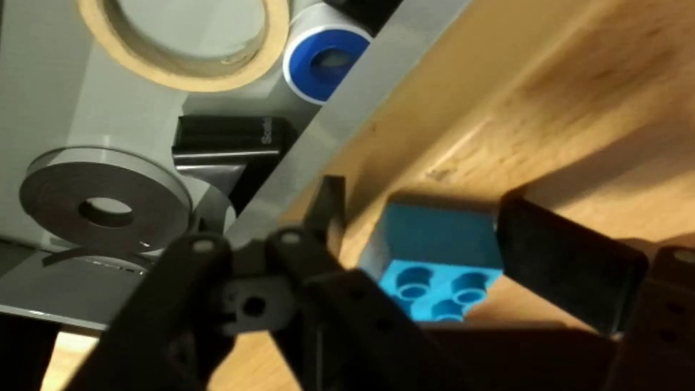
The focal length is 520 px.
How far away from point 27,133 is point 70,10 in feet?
0.39

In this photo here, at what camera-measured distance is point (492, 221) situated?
158 mm

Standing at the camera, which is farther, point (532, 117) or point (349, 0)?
point (349, 0)

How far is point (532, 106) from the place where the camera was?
130 millimetres

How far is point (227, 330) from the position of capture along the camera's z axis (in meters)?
0.12

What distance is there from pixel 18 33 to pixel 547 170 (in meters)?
0.31

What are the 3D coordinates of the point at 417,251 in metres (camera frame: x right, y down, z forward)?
(0.019, 0.015, 0.142)

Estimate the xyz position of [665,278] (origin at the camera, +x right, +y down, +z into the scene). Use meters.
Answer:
(0.067, 0.017, 0.114)

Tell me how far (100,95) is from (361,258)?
10.41 inches

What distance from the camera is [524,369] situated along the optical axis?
0.09m

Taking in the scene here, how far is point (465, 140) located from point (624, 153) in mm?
45

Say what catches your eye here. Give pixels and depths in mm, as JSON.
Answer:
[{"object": "block", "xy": [437, 256], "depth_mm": 142}]

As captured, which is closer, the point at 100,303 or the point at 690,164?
the point at 690,164

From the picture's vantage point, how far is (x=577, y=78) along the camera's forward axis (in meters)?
0.12

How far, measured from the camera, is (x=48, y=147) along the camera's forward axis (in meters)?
0.38

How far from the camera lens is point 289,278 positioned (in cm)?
11.0

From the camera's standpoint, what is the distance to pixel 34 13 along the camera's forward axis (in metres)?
0.30

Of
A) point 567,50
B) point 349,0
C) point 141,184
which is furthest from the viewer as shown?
point 141,184
